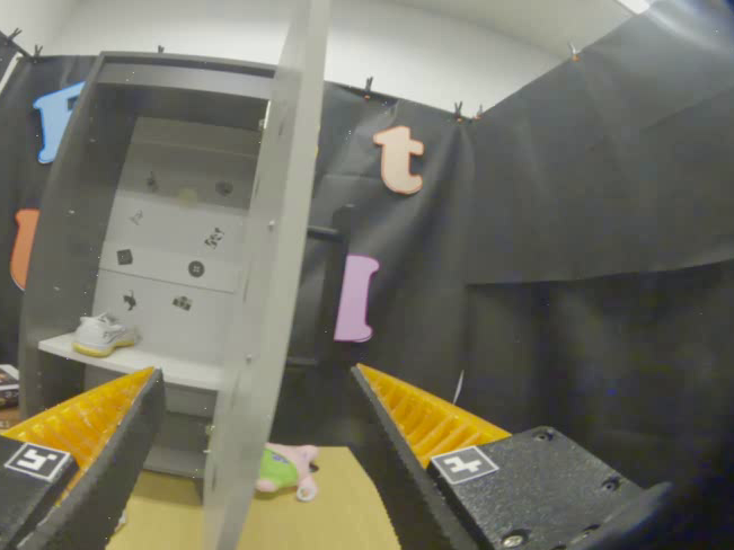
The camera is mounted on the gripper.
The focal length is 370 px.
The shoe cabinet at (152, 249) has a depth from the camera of 73cm.
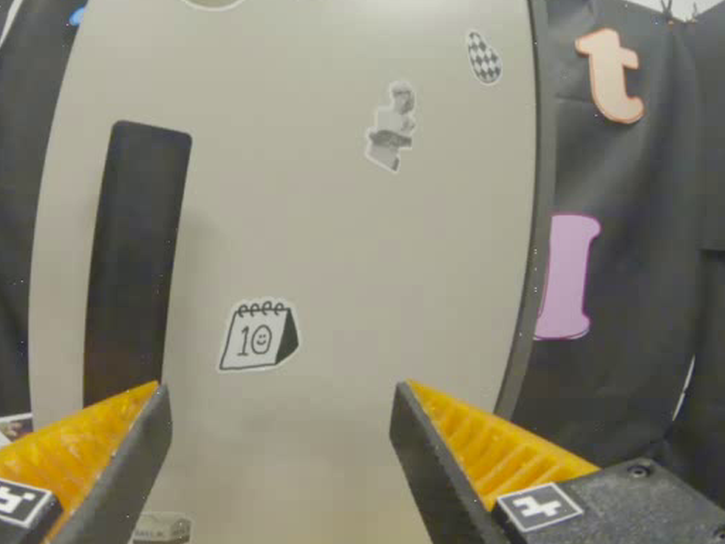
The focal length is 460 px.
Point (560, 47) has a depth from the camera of 93cm.
